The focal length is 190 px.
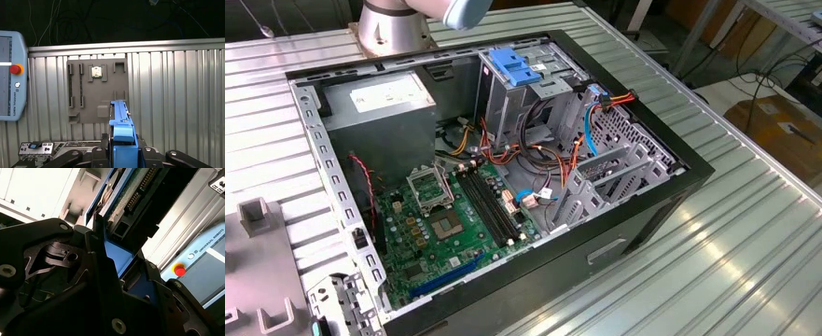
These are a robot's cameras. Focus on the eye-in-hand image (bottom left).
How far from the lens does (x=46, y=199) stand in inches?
17.77

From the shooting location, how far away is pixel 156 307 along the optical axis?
0.09 metres

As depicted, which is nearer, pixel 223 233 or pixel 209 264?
pixel 223 233

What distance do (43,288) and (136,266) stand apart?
166.1 cm

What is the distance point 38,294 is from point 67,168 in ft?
4.95

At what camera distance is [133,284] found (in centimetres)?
12.9

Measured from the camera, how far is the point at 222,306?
196.0 cm

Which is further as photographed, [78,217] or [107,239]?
[78,217]

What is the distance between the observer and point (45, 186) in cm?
43.5

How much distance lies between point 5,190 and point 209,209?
51.6 centimetres

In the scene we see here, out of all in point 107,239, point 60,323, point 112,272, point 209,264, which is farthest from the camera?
point 209,264

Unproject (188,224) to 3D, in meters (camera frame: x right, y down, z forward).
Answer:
(0.206, -0.076, 0.523)

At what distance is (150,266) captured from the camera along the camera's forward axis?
0.13 m

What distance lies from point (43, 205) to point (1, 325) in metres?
0.44

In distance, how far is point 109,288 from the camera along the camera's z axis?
0.08 m

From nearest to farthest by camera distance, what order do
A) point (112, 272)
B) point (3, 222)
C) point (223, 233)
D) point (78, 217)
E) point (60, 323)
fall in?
point (60, 323)
point (112, 272)
point (78, 217)
point (223, 233)
point (3, 222)

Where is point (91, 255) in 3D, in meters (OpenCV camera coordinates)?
(-0.011, 0.002, 0.097)

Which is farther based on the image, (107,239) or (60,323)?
(107,239)

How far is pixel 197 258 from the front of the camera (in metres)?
0.55

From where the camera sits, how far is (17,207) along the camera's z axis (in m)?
0.45

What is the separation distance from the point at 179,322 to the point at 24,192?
0.46 m

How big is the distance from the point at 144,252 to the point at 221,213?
22.8 cm

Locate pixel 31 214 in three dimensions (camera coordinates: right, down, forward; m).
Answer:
(-0.209, -0.096, 0.467)
